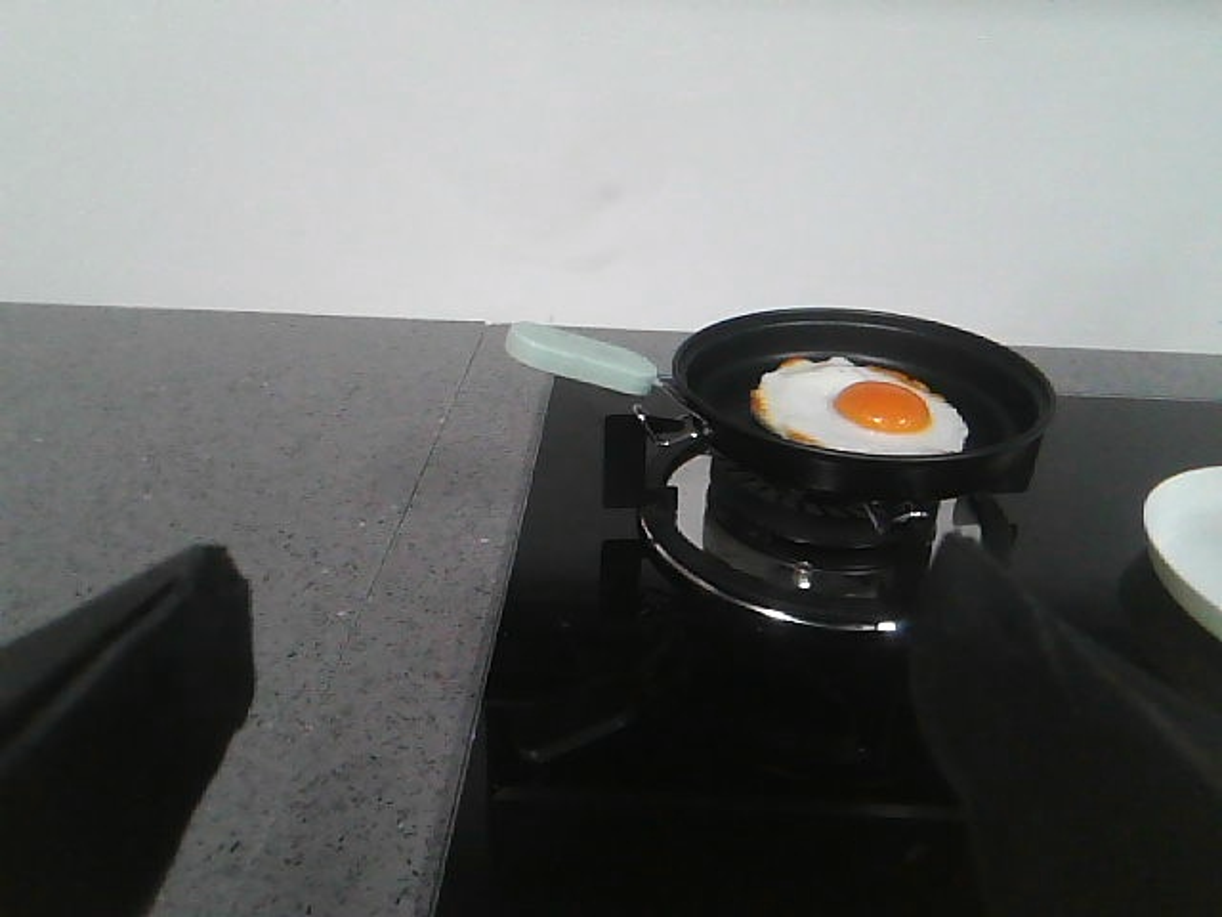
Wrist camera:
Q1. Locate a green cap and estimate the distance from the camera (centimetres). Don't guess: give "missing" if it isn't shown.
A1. missing

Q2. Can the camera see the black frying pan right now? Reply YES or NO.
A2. YES

